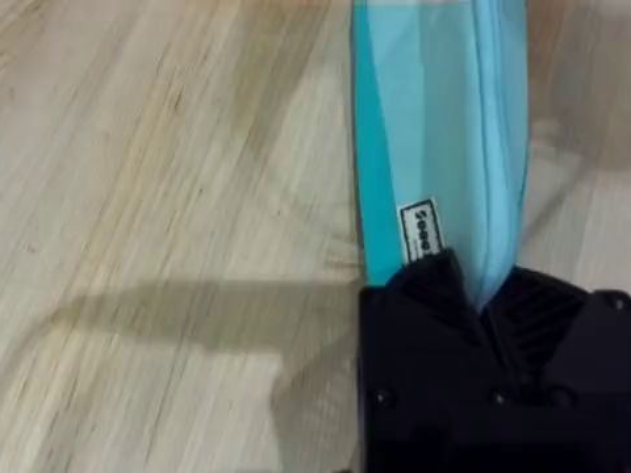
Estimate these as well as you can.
the bag at (439,118)-to-pixel (300,113) depth gap = 7.1 cm
pixel (358,285) distance to camera = 24.9 cm
nearer of pixel (124,61) and pixel (380,117) = Pixel (380,117)
pixel (79,322) range from camera = 23.4 cm
lens-to-pixel (145,268) distance = 24.2 cm
straight-line distance pixel (79,322) to the bag at (439,118) = 18.9 cm
pixel (142,426) depth from viewpoint = 22.8 cm
d(pixel (142,426), pixel (145,268)) = 7.4 cm
